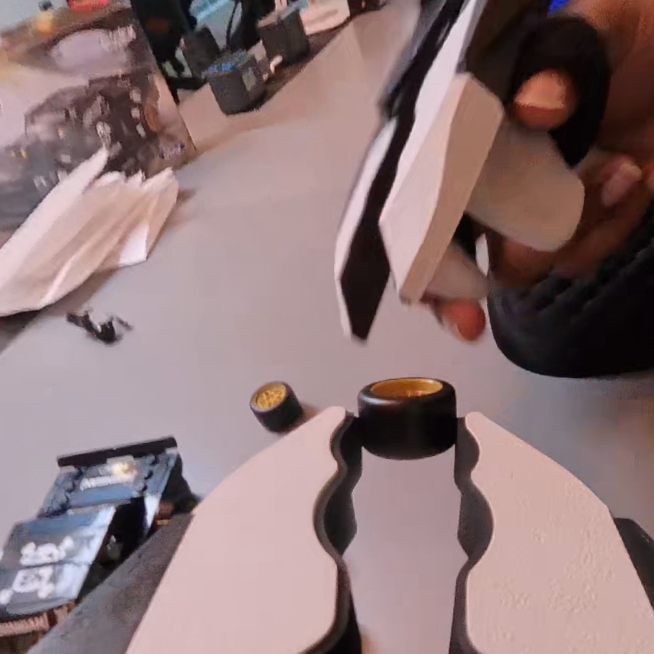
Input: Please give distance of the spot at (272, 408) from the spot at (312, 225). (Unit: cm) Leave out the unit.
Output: 22.9
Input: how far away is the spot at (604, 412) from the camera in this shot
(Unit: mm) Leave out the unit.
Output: 231
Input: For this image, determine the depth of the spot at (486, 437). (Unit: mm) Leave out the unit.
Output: 109
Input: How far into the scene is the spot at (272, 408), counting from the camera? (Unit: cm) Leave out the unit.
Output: 28.8
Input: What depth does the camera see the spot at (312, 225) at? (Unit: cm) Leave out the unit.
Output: 48.4
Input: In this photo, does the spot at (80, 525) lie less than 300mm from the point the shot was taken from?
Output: yes
